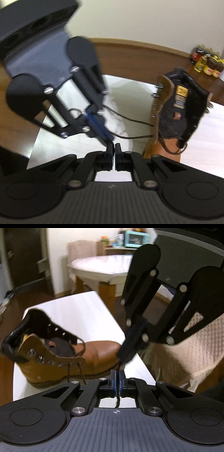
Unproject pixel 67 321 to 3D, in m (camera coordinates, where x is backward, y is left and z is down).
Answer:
(-0.443, 0.160, -0.068)

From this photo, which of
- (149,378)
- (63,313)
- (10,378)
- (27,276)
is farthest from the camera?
(27,276)

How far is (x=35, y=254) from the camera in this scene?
7.410ft

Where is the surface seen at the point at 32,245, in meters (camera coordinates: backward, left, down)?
(-2.046, 1.936, -2.281)

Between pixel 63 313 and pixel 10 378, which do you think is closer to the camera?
pixel 63 313

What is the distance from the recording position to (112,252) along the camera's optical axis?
179.1cm

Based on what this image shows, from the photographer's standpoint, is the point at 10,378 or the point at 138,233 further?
the point at 138,233

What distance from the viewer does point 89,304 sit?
528 millimetres

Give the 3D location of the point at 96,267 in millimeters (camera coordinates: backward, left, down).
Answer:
(-756, 105, -478)

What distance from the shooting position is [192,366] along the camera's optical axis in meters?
0.57

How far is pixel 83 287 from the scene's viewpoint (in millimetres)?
1325

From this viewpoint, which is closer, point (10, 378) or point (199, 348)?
point (199, 348)

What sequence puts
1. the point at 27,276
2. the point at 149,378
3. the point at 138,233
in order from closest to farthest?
the point at 149,378
the point at 138,233
the point at 27,276

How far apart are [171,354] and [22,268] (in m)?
3.62

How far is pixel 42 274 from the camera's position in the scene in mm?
2736

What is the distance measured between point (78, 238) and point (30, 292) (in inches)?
64.05

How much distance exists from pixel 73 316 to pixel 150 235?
8.573 ft

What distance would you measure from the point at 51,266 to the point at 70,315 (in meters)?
1.78

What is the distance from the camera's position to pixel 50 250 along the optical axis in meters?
1.45

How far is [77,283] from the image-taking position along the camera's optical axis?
1286 mm

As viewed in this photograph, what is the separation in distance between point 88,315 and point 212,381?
1293 millimetres

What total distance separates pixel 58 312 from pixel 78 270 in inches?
19.68

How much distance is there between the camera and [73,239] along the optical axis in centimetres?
149.6
